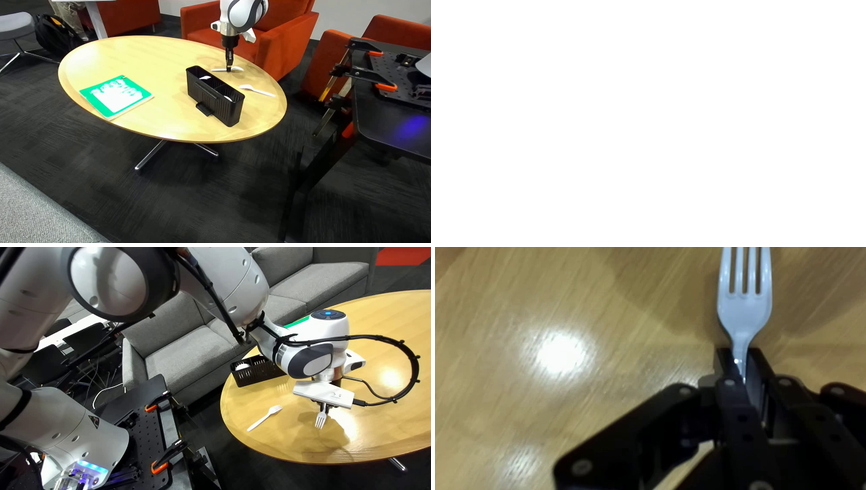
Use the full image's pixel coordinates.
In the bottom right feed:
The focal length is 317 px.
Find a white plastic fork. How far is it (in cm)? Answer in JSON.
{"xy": [745, 309], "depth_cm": 16.3}
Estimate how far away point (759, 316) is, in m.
0.16
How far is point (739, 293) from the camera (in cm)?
16.2
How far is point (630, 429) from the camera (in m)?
0.10
